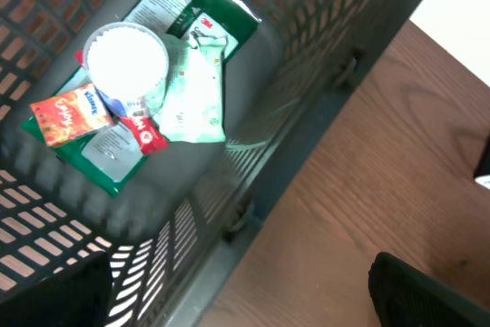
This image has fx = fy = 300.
grip width for the packet @ (71, 114) (m): 0.070
the packet @ (71, 114) depth value (m): 0.335
